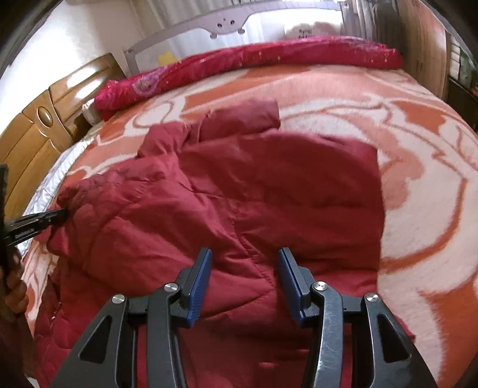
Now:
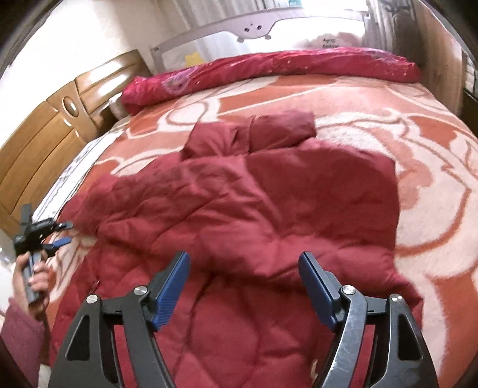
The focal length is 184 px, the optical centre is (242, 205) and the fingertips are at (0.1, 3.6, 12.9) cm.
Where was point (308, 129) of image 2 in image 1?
[269, 119]
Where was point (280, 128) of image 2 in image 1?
[234, 120]
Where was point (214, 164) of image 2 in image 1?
[156, 166]
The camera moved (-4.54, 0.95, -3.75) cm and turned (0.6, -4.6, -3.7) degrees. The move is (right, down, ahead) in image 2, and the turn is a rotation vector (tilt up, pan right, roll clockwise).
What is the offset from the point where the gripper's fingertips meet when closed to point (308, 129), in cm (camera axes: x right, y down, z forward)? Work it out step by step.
Match in image 1: (269, 119)
Lens distortion: too large to triangulate
Depth: about 27.7 cm
Right of the camera: about 11.2 cm
Down from the camera: about -12.8 cm
Offset = (right, down, depth) - fingertips = (11.2, -12.8, 27.7) - (0.1, 3.6, 12.9) = (11.1, -16.4, 14.8) cm
If I closed now, would that point be between the fingertips? no
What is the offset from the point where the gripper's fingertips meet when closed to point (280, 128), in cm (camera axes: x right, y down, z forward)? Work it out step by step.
Match in image 1: (234, 120)
Lens distortion: too large to triangulate
Depth: about 27.4 cm
Right of the camera: about 6.2 cm
Down from the camera: about -12.4 cm
Offset = (right, down, depth) - fingertips = (6.2, -12.4, 27.4) - (0.1, 3.6, 12.9) = (6.1, -16.0, 14.5) cm
If I closed now, would that point be between the fingertips? no
